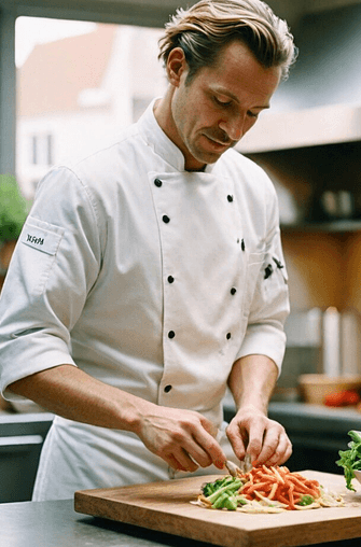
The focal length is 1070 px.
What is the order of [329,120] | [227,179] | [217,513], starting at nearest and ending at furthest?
1. [217,513]
2. [227,179]
3. [329,120]

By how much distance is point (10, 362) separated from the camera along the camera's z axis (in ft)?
7.20

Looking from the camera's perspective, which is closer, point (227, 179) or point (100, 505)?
point (100, 505)

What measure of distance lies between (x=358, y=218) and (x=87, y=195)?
243cm

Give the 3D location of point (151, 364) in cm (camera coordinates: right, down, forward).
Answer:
(-6, 20, 238)

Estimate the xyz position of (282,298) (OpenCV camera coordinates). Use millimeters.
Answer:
(256, 63, 2677)

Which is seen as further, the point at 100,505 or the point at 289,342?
the point at 289,342

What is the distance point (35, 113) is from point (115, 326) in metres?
2.24

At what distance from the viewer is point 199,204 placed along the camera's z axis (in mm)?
2484

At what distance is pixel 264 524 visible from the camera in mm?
1723

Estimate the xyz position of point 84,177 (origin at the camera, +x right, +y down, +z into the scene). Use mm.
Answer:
(-210, -211, 2347)

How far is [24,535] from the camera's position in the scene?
1.84 meters

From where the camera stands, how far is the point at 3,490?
3.59 meters

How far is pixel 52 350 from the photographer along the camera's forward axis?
2.18 m

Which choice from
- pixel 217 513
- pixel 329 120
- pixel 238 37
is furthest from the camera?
pixel 329 120

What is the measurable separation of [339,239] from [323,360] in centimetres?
64

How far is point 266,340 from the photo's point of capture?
8.55ft

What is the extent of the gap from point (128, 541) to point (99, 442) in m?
0.54

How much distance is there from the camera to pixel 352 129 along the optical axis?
160 inches

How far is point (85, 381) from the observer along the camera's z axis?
2.16m

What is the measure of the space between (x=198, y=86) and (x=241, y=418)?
70 centimetres

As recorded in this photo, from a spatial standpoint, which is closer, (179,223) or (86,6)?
(179,223)

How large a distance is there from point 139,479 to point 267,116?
2350mm
